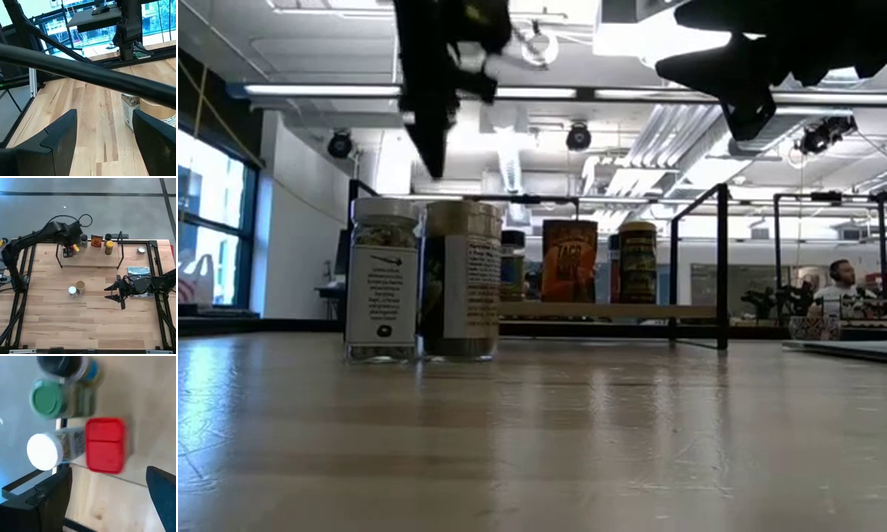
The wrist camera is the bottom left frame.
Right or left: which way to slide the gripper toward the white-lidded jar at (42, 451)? Left.
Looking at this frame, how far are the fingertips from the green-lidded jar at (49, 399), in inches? 4.0 in.
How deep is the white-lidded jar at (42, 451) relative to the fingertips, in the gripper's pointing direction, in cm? 6.8 cm.
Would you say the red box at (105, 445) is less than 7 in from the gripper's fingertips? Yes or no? Yes.
